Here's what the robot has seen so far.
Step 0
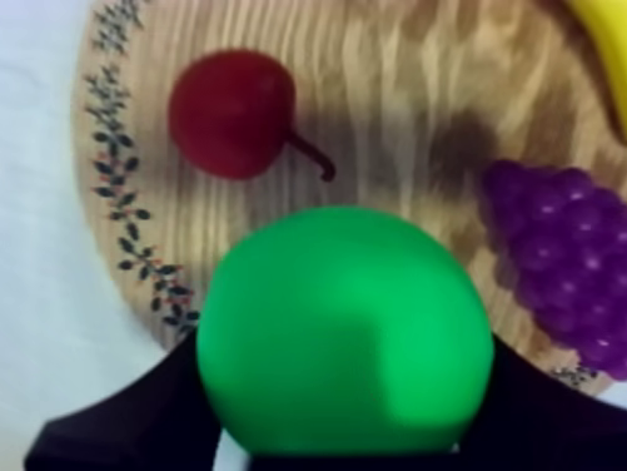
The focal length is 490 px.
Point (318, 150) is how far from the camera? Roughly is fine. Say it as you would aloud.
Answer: Twenty-one centimetres
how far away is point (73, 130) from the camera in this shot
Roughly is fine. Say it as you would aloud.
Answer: Twenty centimetres
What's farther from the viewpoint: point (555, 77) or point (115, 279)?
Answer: Point (115, 279)
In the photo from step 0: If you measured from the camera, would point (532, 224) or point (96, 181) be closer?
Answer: Point (532, 224)
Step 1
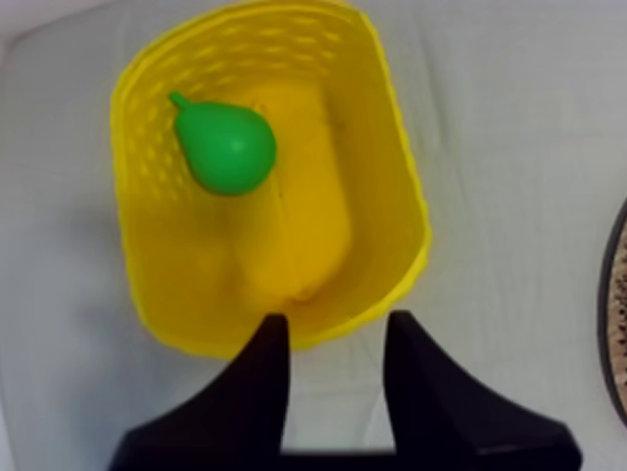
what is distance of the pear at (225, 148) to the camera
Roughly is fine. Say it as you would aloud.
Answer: Thirty-four centimetres
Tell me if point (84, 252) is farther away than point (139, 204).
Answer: Yes
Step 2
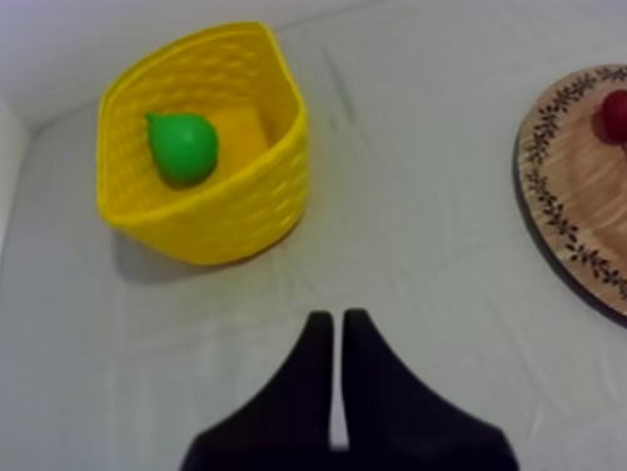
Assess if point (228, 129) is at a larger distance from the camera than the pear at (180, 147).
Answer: Yes
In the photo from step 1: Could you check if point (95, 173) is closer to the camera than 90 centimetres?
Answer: Yes
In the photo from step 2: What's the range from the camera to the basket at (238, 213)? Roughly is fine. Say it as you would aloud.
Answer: Thirty-eight centimetres
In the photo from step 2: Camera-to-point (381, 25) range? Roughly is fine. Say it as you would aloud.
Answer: Sixty centimetres
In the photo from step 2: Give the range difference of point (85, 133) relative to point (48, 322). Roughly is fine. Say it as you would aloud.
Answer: Fifteen centimetres
